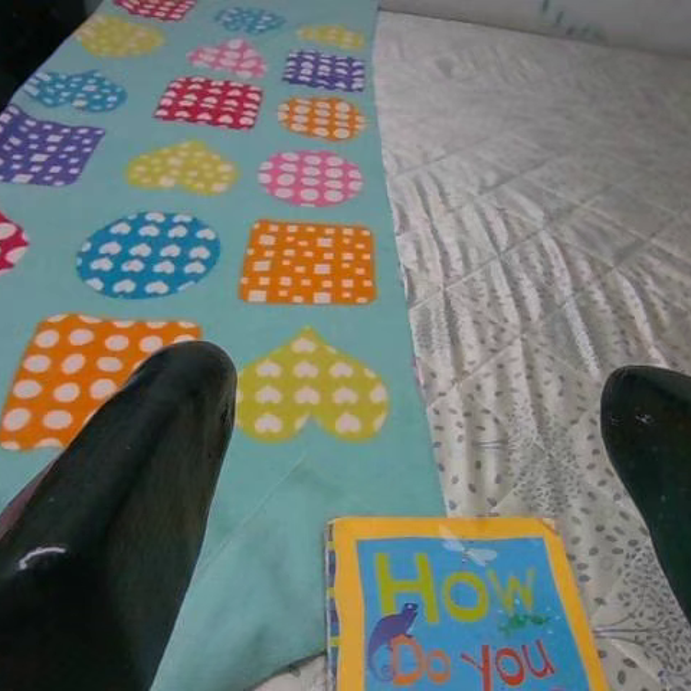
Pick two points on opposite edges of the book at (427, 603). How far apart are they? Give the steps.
Real span ≈ 15.9 cm
Endpoints: (327, 603), (580, 603)
Span in pixels = 580 - 327 = 253 px
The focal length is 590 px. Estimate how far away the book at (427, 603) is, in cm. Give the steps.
Depth = focal length * real span / span in pixels = 590 * 15.9 / 253 = 37.1 cm
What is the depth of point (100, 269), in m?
0.533
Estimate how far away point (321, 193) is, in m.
0.677
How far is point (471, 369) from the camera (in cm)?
51.2
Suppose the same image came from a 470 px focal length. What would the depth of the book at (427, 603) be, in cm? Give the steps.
Depth = focal length * real span / span in pixels = 470 * 15.9 / 253 = 29.5 cm
